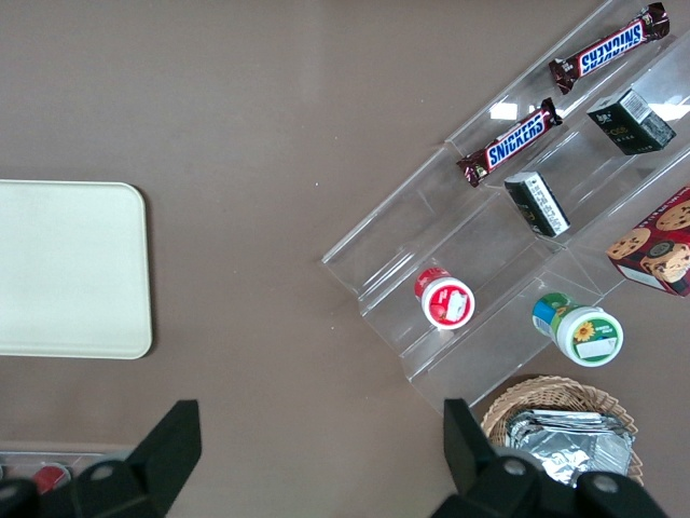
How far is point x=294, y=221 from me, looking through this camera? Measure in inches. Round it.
23
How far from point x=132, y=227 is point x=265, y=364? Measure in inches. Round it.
11
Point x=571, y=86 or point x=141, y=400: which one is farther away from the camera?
point x=141, y=400
